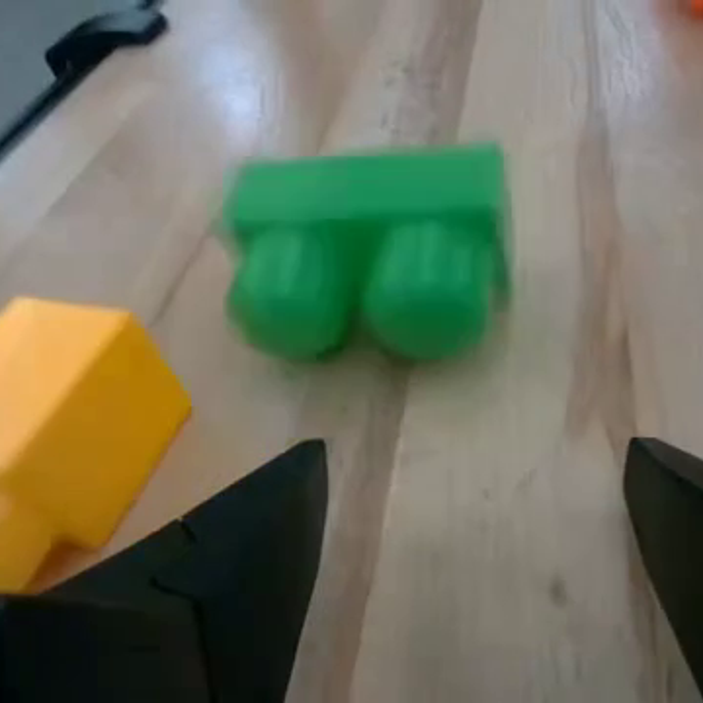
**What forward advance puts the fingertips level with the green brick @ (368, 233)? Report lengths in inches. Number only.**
1.6

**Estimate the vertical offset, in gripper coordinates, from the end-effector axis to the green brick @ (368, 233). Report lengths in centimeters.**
3.2 up

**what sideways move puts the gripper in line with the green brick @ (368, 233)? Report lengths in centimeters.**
2.0 left

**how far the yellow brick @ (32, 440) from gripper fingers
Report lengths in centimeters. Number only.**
7.6

